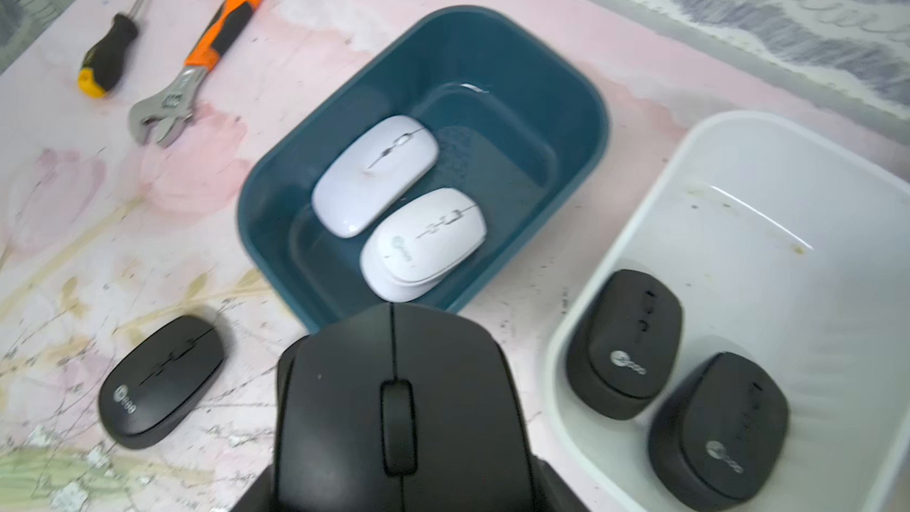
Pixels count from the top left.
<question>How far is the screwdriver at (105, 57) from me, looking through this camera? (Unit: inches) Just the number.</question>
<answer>13.6</answer>
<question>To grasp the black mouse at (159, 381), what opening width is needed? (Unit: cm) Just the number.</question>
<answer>6.0</answer>
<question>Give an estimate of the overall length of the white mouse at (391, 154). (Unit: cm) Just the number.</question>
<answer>11.1</answer>
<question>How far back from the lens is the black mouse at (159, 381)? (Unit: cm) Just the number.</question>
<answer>25.6</answer>
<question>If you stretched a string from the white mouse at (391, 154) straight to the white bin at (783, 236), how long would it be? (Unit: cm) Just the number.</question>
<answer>30.3</answer>
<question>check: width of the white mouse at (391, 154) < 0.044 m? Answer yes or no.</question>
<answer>no</answer>
